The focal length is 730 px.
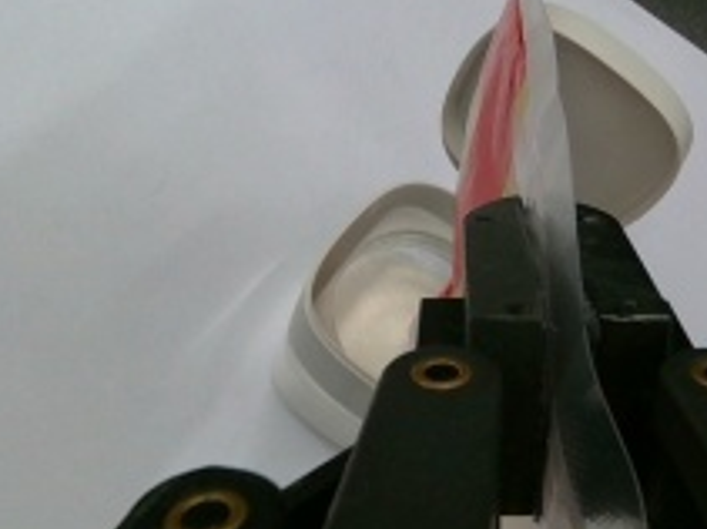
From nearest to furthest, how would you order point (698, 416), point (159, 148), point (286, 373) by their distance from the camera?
1. point (698, 416)
2. point (286, 373)
3. point (159, 148)

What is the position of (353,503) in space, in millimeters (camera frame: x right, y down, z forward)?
(0, 19, 59)

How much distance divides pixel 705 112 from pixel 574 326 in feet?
1.31

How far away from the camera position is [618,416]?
0.08 m

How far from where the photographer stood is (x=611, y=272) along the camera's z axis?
3.56 inches

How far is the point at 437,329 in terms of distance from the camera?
0.09m

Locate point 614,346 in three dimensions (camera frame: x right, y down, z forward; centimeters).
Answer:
(3.0, 1.0, 8.1)

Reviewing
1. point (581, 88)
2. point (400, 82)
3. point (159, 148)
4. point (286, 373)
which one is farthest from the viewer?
point (400, 82)

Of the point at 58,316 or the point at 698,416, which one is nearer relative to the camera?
the point at 698,416

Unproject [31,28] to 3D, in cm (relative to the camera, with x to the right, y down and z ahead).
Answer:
(-15.0, -11.2, 36.6)

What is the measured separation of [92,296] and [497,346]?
27.2cm

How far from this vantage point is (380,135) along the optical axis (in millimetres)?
378

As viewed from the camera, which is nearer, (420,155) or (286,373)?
(286,373)

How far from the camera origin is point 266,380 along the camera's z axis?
323 mm

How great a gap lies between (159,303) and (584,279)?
264 millimetres

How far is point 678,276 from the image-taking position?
14.82 inches

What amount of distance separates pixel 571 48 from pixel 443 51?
21.9cm

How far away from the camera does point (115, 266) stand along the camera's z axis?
33.1cm

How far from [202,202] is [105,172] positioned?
0.144 feet

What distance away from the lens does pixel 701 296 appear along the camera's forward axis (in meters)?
0.38

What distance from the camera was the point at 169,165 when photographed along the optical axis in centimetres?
35.2

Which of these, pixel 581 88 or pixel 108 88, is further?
pixel 108 88
